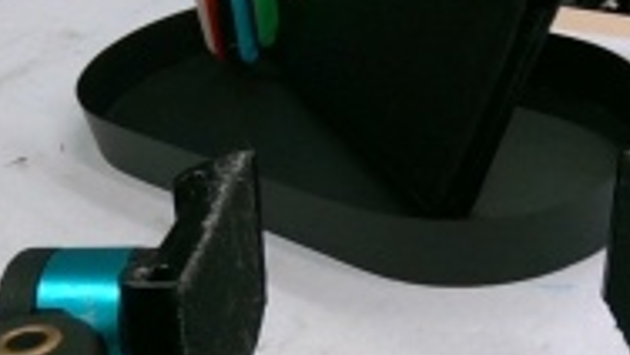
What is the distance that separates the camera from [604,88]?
1.069 ft

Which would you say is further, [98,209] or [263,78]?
[263,78]

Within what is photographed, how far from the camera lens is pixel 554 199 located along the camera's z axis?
285 millimetres

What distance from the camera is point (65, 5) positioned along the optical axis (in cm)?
60.8

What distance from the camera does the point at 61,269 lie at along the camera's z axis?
8.8cm

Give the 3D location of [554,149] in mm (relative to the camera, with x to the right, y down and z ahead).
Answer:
(106, -13, 316)

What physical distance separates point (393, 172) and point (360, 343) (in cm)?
9.0

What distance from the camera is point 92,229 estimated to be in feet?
1.07

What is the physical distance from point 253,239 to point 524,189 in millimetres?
211

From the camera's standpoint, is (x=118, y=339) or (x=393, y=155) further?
(x=393, y=155)

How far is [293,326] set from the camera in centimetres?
25.1

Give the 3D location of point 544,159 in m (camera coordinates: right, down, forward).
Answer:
(0.100, -0.008, 0.311)

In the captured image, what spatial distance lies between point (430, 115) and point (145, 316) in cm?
22.4

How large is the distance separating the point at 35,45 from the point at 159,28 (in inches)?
5.59

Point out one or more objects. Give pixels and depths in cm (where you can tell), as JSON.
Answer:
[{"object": "black oval tray", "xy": [122, 125]}, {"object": "black wallet-like block", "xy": [417, 38], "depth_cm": 29.9}]

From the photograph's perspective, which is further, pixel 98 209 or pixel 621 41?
pixel 621 41

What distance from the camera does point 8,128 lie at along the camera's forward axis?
1.404ft

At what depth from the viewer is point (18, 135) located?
0.42 meters
